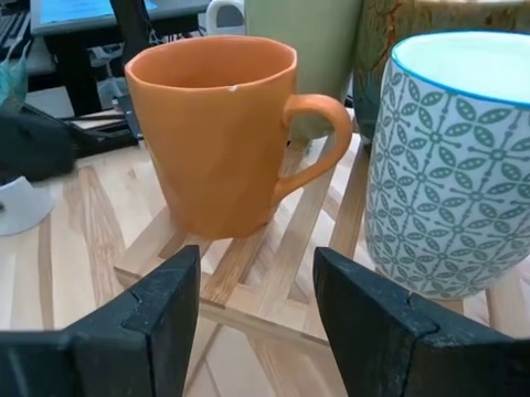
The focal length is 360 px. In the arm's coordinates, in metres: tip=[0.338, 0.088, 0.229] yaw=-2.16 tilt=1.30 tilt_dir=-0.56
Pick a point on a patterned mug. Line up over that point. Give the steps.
Patterned mug: at (470, 188)
Going straight down, the gripper lands: below the picture
Gap right in the picture ≈ 0.080 m
Gap up in the picture ≈ 0.031 m
Picture right, in the arm's axes = (cos(yaw), sin(yaw)) = (cos(-2.16), sin(-2.16)) = (-0.556, -0.831)
Picture up, in the arm's axes = (-sin(yaw), cos(yaw)) = (0.831, -0.556)
Move = gap right · picture right + gap up · picture up = 0.080 · (-0.556, -0.831) + 0.031 · (0.831, -0.556) = (-0.019, -0.084) m
Goal = tip + move = (0.338, 0.088) + (-0.019, -0.084) = (0.319, 0.004) m
Length of the move = √((-0.019)² + (-0.084)²) = 0.086 m
Lined up to begin with (within 0.02 m)? 0.086 ≥ 0.02, so no
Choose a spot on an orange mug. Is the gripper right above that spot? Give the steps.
Orange mug: at (218, 104)
Going straight down, the gripper lands: below the picture
Gap right in the picture ≈ -0.012 m
Gap up in the picture ≈ 0.077 m
Picture right, in the arm's axes = (cos(yaw), sin(yaw)) = (cos(-2.16), sin(-2.16)) = (-0.556, -0.831)
Picture up, in the arm's axes = (-sin(yaw), cos(yaw)) = (0.831, -0.556)
Move = gap right · picture right + gap up · picture up = -0.012 · (-0.556, -0.831) + 0.077 · (0.831, -0.556) = (0.071, -0.033) m
Goal = tip + move = (0.338, 0.088) + (0.071, -0.033) = (0.409, 0.055) m
Length of the move = √(0.071² + (-0.033)²) = 0.078 m
Lined up (within 0.02 m)? 0.078 ≥ 0.02, so no
